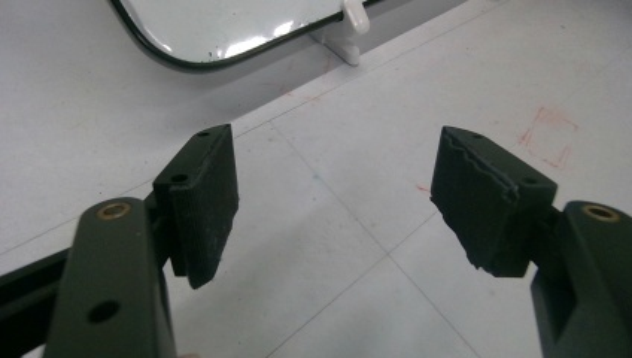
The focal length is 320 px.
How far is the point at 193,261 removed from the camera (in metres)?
0.08

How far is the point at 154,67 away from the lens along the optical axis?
189 mm

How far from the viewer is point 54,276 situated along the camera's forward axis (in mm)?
67

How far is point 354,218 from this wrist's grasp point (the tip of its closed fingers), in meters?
0.05

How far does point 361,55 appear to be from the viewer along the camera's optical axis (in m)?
0.21

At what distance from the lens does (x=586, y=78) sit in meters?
0.23

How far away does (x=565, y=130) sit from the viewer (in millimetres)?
201

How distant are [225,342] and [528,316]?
0.13 meters

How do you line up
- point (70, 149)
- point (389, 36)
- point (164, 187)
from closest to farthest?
1. point (164, 187)
2. point (70, 149)
3. point (389, 36)

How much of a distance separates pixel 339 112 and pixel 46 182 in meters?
0.15

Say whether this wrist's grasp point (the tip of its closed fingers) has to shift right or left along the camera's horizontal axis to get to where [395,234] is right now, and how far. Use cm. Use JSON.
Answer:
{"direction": "right", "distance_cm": 3.2}

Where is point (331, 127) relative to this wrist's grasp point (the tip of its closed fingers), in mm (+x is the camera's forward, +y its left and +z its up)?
(72, -4, 24)

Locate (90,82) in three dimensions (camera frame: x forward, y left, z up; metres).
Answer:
(0.177, 0.125, 0.053)

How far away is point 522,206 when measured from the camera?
7.6cm

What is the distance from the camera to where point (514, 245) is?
8.0 cm

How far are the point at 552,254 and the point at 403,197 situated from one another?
9.0cm

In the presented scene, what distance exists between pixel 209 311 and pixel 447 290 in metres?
0.10

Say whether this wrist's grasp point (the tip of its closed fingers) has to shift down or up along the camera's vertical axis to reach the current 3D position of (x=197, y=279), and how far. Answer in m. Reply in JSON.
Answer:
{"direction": "down", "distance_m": 0.031}

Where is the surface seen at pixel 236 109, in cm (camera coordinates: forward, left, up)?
(17.9, 4.4, 3.9)

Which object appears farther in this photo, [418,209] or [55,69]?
[55,69]

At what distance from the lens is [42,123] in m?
0.16

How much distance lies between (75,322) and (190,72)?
0.12m

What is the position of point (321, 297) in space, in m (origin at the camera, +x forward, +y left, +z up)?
(0.132, -0.002, -0.048)

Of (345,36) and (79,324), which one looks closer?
(79,324)

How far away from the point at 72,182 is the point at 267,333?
0.363 feet

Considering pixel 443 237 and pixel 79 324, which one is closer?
pixel 79 324

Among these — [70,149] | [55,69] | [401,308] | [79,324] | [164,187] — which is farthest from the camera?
[55,69]
